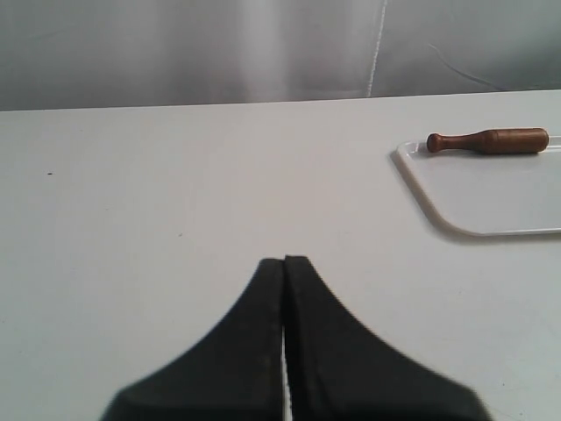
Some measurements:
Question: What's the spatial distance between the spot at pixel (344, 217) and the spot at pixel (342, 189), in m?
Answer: 0.047

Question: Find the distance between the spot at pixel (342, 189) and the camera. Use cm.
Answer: 46.6

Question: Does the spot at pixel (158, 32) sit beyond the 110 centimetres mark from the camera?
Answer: No.

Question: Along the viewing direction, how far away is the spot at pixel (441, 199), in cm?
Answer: 44.6

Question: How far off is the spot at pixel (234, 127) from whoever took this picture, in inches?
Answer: 23.0

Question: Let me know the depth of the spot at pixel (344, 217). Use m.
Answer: 0.428

